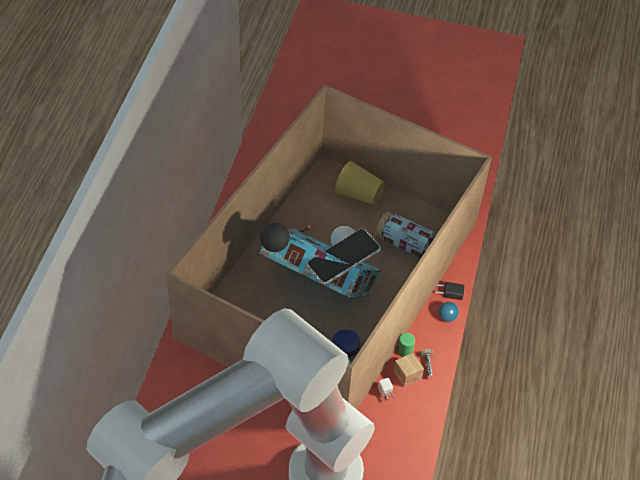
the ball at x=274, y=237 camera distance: 2.22 m.
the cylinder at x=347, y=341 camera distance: 2.28 m.
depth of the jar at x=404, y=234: 2.41 m.
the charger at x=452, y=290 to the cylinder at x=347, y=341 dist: 0.26 m.
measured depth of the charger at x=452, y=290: 2.37 m.
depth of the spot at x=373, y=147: 2.50 m.
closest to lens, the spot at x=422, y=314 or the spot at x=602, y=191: The spot at x=422, y=314.
